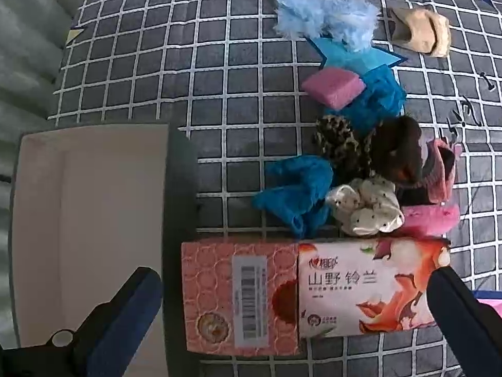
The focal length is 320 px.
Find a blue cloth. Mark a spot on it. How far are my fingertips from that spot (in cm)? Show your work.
Where the fingertips would meet: pixel (292, 262), depth ≈ 13.1 cm
Blue cloth: pixel (305, 178), depth ≈ 29.7 cm
Forward = object depth − fingertip depth = 29.7 − 13.1 = 16.6 cm
Right of the fingertips ≈ 1.2 cm
Down from the fingertips ≈ -3.7 cm
Total distance = √(forward² + right² + down²) = √(16.6² + 1.2² + (-3.7)²) = 17.0 cm
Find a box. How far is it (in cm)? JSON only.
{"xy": [239, 285], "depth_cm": 19.0}
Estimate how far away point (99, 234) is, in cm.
33.1
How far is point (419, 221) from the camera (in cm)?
30.2
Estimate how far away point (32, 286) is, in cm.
26.1
